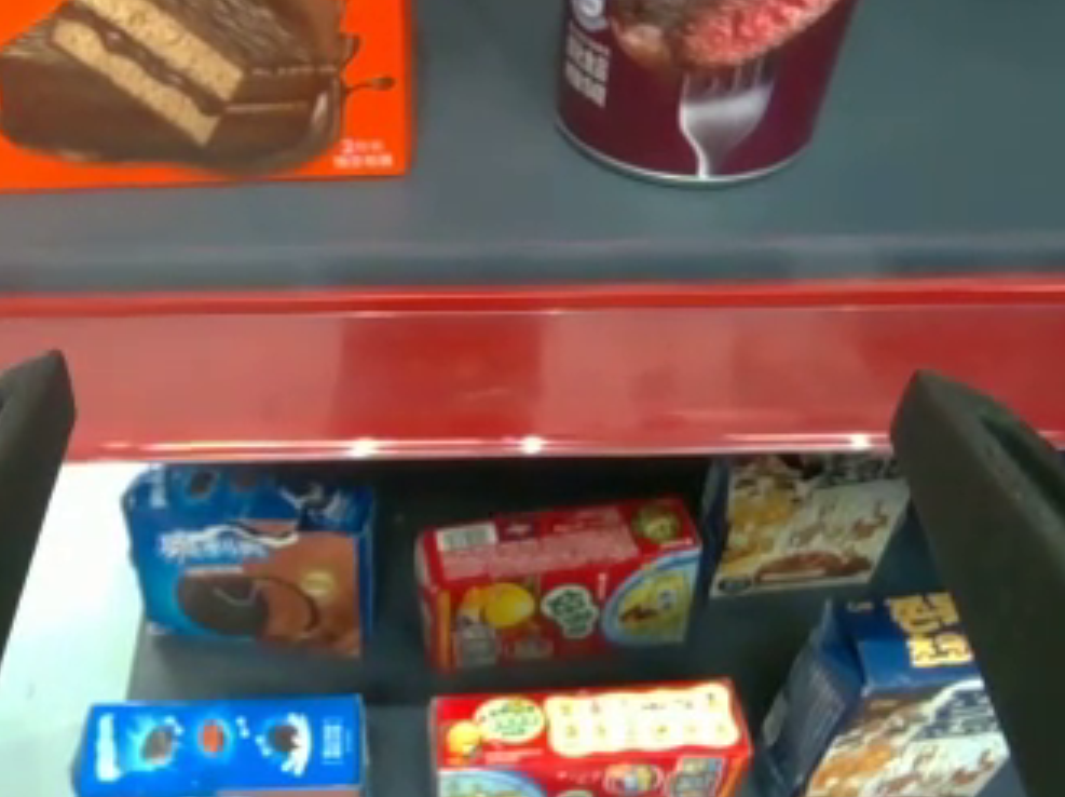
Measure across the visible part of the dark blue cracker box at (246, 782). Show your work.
Real size ≈ 13.1 cm
Edge pixels: (76, 788), (363, 778)
Apparent size = √((363 − 76)² + (788 − 778)²) = 287 px
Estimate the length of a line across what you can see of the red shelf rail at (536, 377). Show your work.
Real size ≈ 3.8 cm
Edge pixels: (535, 291), (538, 453)
Apparent size = √((538 − 535)² + (453 − 291)²) = 162 px
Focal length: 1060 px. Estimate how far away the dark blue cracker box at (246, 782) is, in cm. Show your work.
Distance = focal length × real size ÷ apparent size = 1060 × 13.1 ÷ 287 = 48.4 cm
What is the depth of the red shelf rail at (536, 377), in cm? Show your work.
Distance = focal length × real size ÷ apparent size = 1060 × 3.8 ÷ 162 = 24.9 cm
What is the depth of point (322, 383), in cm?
24.2
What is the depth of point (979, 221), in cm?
24.0
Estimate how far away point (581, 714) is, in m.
0.496
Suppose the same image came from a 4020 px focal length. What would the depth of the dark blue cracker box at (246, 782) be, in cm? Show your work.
Distance = focal length × real size ÷ apparent size = 4020 × 13.1 ÷ 287 = 183.5 cm
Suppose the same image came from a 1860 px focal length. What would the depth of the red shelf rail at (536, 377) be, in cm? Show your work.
Distance = focal length × real size ÷ apparent size = 1860 × 3.8 ÷ 162 = 43.6 cm
